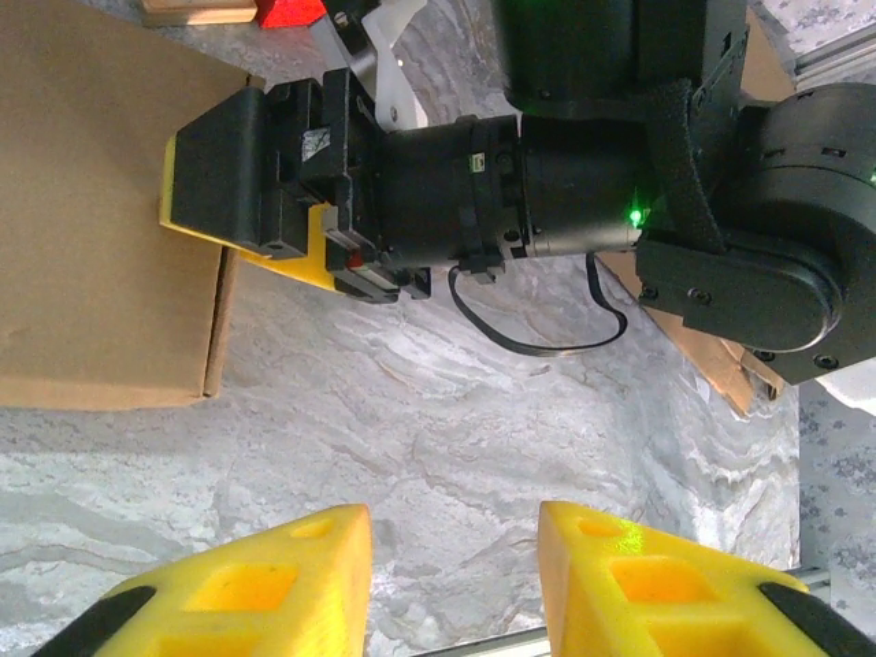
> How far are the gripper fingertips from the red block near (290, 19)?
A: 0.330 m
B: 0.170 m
A
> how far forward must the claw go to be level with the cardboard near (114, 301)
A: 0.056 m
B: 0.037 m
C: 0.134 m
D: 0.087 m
C
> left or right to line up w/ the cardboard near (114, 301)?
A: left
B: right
A
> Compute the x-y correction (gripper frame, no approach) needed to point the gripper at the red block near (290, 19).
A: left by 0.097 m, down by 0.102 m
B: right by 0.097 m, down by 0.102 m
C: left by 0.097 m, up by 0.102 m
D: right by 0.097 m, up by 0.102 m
C
